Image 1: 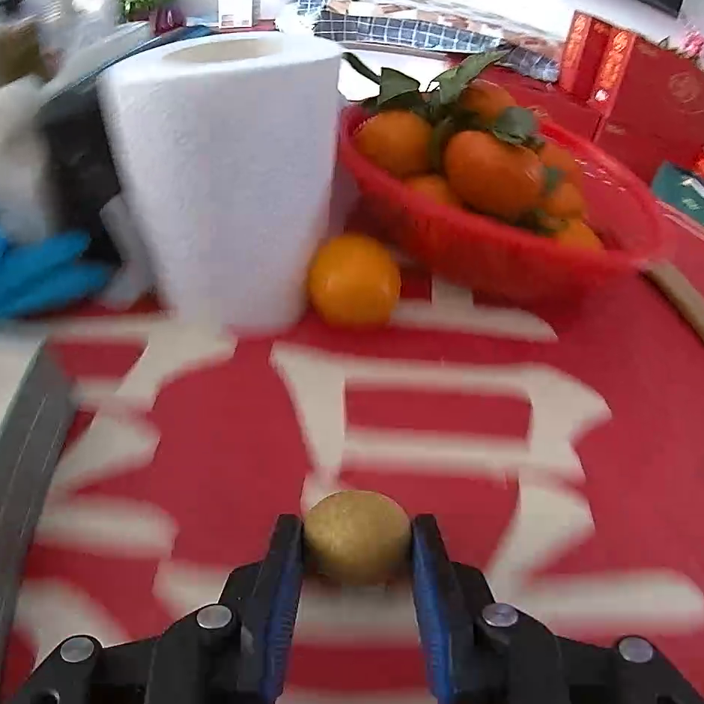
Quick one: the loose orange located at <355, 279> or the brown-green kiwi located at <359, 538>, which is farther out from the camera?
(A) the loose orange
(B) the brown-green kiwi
A
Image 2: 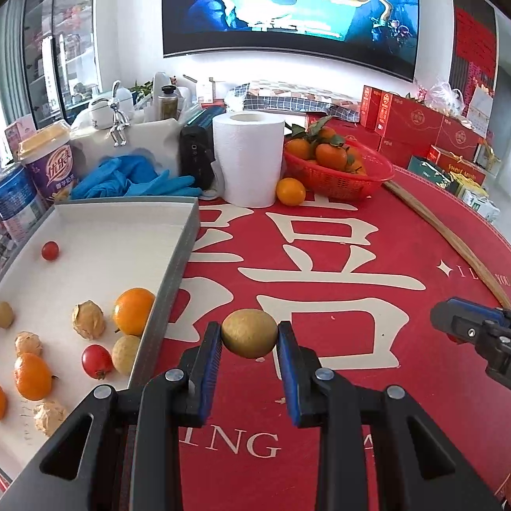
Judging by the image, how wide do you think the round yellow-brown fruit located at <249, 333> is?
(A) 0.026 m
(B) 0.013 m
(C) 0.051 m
A
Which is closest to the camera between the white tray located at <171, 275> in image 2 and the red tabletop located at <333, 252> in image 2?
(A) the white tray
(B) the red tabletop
A
